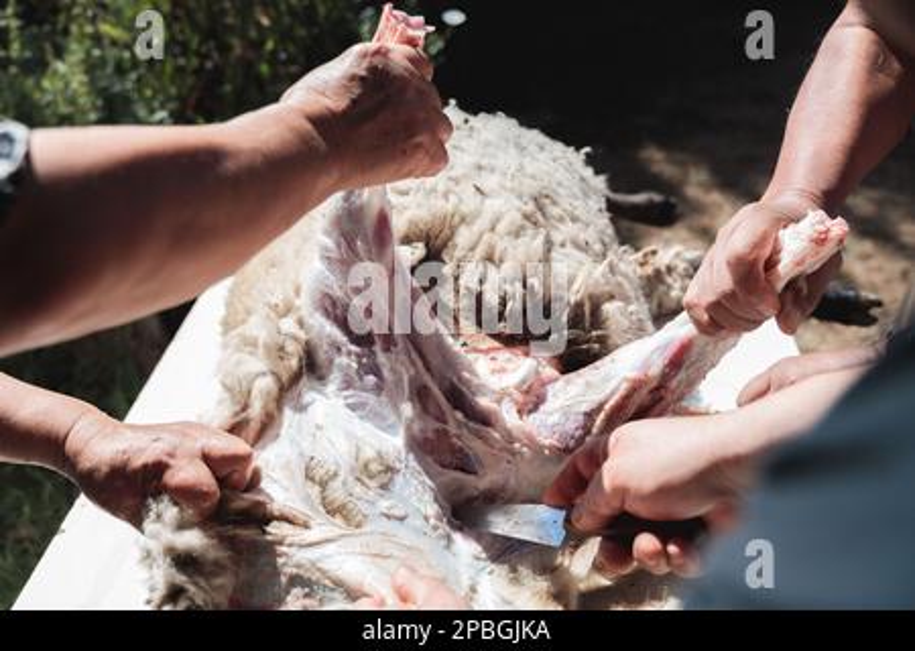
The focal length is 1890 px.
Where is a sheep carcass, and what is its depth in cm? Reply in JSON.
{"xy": [428, 440], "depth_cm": 181.7}
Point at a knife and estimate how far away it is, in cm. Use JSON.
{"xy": [562, 525], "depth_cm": 176.9}
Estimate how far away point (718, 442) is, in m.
1.455
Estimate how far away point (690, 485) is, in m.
1.484
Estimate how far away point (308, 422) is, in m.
1.760
